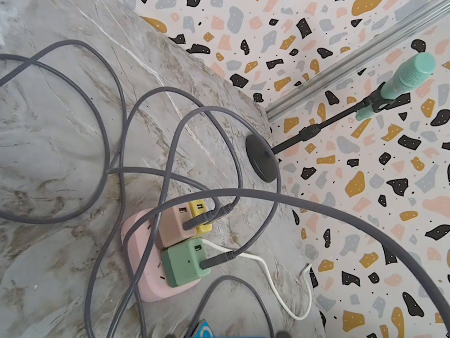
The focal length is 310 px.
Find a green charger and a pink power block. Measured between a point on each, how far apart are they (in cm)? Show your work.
Green charger: pixel (183, 257), depth ≈ 33.2 cm
Pink power block: pixel (155, 288), depth ≈ 33.4 cm
Difference in the image plane ≈ 4.3 cm
Depth difference = 33.4 − 33.2 = 0.2 cm
Straight-line distance = √(difference in the image plane² + depth difference²) = √(4.3² + 0.2²) = 4.3 cm
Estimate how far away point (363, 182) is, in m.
0.736
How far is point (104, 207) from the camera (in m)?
0.358
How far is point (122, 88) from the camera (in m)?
0.455
